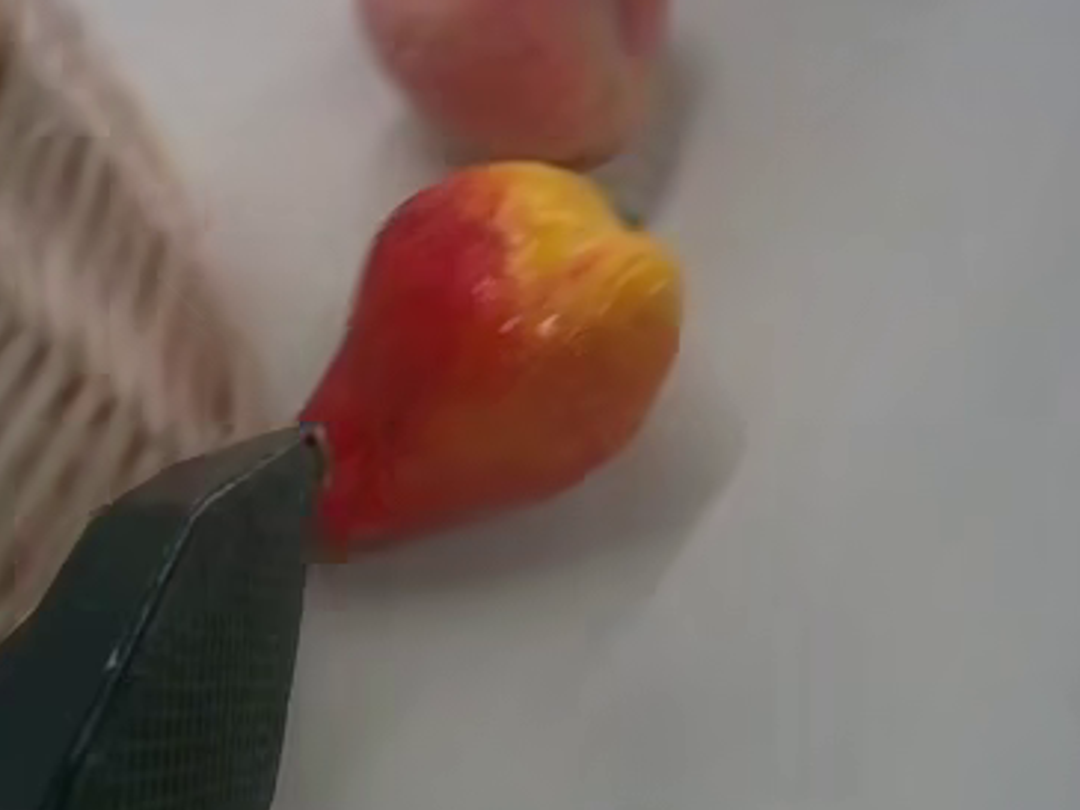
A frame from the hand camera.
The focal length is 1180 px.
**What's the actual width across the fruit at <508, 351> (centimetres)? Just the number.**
6.1

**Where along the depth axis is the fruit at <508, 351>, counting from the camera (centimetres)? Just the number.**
17.4

